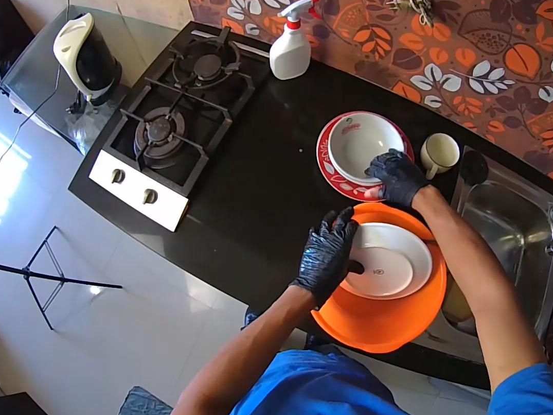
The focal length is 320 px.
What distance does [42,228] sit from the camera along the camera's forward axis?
4.804 ft

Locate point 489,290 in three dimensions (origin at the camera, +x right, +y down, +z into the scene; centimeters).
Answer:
(25.7, 10.8, 31.7)

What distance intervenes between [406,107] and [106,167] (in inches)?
31.41

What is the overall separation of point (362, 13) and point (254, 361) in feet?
2.24

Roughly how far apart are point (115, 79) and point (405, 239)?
934 mm

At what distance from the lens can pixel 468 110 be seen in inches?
25.78

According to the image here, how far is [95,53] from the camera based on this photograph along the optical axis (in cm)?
78.1

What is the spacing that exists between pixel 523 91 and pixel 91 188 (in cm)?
105.6

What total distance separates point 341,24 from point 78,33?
703 millimetres

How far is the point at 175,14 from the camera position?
2.806 feet

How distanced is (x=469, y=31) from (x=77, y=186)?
3.225 feet

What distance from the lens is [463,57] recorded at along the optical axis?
1.734 ft

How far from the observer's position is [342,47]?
69.9cm

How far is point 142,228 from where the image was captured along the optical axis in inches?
27.51

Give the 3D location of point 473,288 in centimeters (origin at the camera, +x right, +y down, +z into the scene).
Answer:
(25.0, 11.1, 34.3)

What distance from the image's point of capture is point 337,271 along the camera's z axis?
49.2 centimetres

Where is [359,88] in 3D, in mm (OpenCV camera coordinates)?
(224, -326, 805)

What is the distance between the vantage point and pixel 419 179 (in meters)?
0.54
